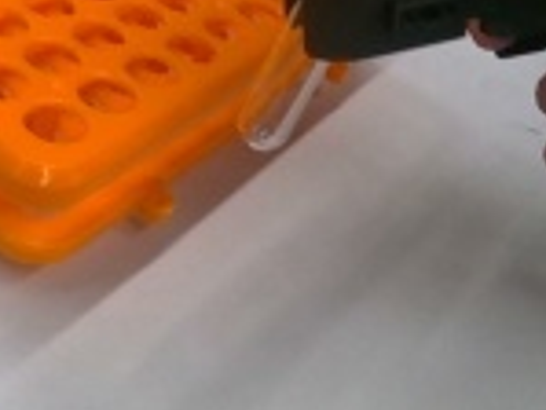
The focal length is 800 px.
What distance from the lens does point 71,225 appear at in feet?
0.725

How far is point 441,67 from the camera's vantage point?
41.9 cm

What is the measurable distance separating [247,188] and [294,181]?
0.023m

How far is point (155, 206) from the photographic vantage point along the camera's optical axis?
0.817ft

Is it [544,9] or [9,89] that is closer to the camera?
[544,9]

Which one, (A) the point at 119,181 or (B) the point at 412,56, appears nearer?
(A) the point at 119,181

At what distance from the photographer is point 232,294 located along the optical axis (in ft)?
0.844

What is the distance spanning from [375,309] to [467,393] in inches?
1.42

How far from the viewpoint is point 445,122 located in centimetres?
38.2

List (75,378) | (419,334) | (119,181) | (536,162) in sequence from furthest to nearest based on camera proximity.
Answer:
(536,162), (419,334), (119,181), (75,378)

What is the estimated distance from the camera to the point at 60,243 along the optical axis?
0.719 ft

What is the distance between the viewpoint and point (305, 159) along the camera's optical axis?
323 millimetres

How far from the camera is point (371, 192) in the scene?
12.74 inches

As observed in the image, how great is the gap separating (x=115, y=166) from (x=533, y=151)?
235 millimetres

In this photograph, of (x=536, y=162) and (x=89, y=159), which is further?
(x=536, y=162)

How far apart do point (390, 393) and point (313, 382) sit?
24 millimetres

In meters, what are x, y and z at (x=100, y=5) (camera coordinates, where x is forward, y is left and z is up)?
(0.261, 0.058, 0.068)

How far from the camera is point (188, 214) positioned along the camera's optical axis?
0.908 feet

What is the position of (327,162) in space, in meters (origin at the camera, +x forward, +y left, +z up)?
(0.327, -0.020, 0.017)

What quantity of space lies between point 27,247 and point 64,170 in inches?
1.17

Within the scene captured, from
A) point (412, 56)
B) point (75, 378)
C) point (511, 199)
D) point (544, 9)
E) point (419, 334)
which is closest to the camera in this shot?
point (544, 9)

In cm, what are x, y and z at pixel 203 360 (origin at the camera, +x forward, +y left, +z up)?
(23.5, 2.1, -4.4)

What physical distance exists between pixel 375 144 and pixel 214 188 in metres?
0.089
